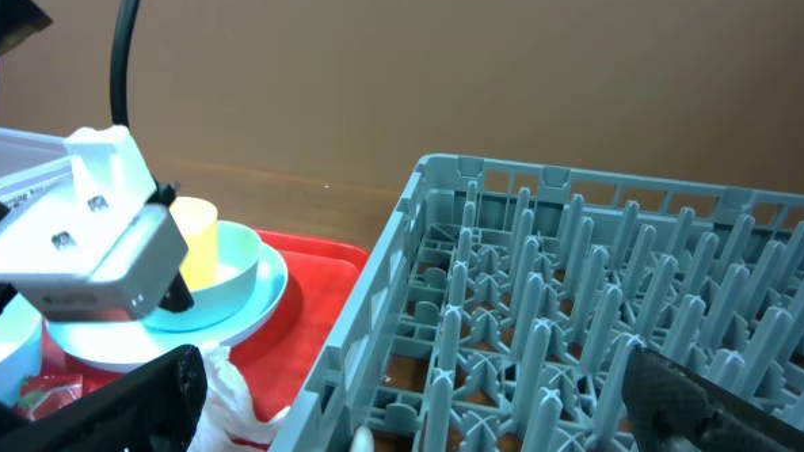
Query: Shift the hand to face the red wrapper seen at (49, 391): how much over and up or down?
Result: Shift it 239 millimetres left and 156 millimetres down.
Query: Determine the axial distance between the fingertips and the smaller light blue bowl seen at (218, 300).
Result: I'd say 204 millimetres.
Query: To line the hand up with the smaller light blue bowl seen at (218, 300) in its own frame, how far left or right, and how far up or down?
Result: Go 152 millimetres left and 135 millimetres down.
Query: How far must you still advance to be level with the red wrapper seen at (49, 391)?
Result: That'd be 134 millimetres.
